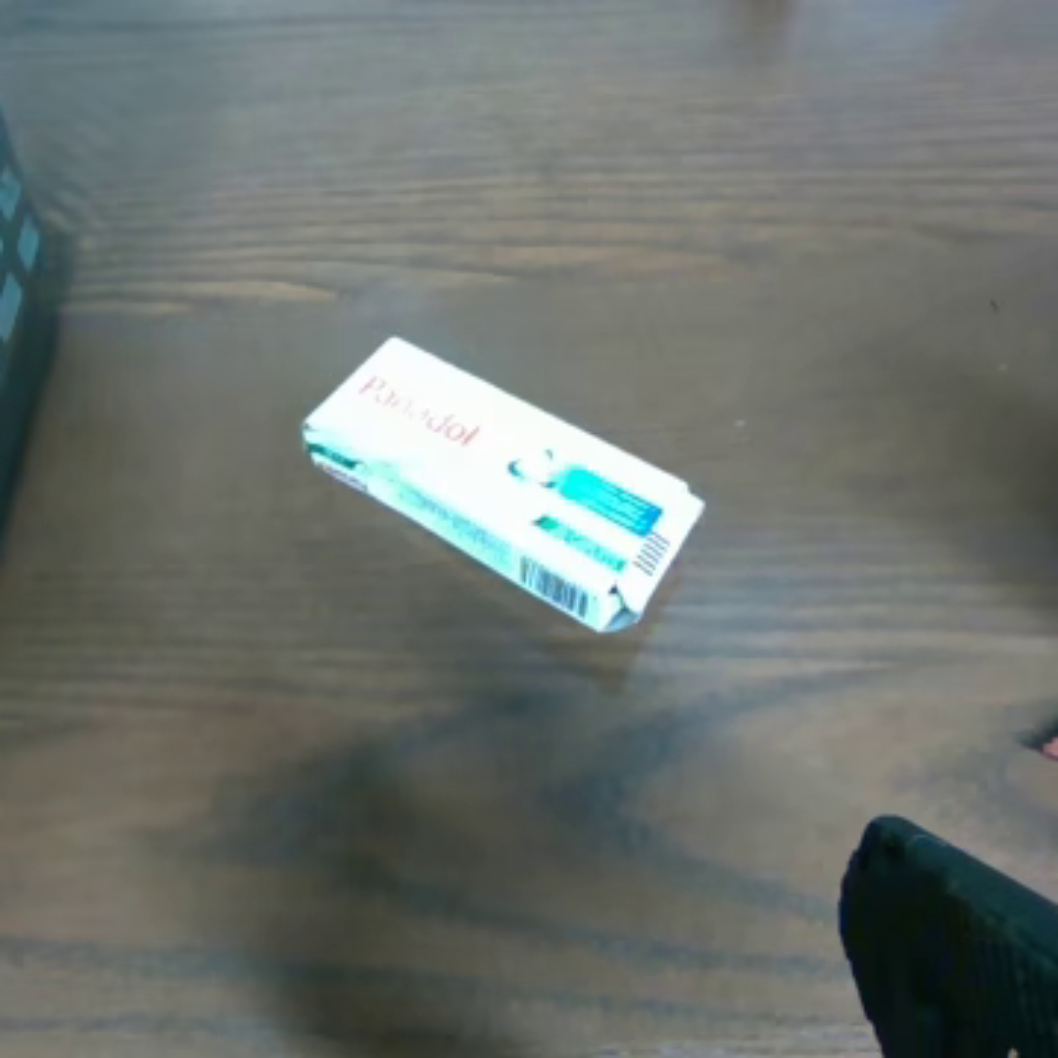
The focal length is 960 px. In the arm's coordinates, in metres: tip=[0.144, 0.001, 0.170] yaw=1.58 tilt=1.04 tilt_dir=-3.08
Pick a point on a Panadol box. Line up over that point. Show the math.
Panadol box: pixel (527, 489)
Going straight down, the gripper lands at: (462, 1044)
Error right in the picture ≈ 0.025 m
Error up in the picture ≈ 0.156 m
Picture right, in the arm's axes = (cos(yaw), sin(yaw)) = (cos(1.58), sin(1.58)) = (-0.009, 1.000)
Picture up, in the arm's axes = (-sin(yaw), cos(yaw)) = (-1.000, -0.009)
Move = error right * picture right + error up * picture up = 0.025 * (-0.009, 1.000) + 0.156 * (-1.000, -0.009) = (-0.156, 0.024) m
Goal = tip + move = (0.144, 0.001) + (-0.156, 0.024) = (-0.012, 0.025) m
Length of the move = sqrt((-0.156)^2 + 0.024^2) = 0.158 m
Lined up already (within 0.02 m)? 0.158 >= 0.02, so no
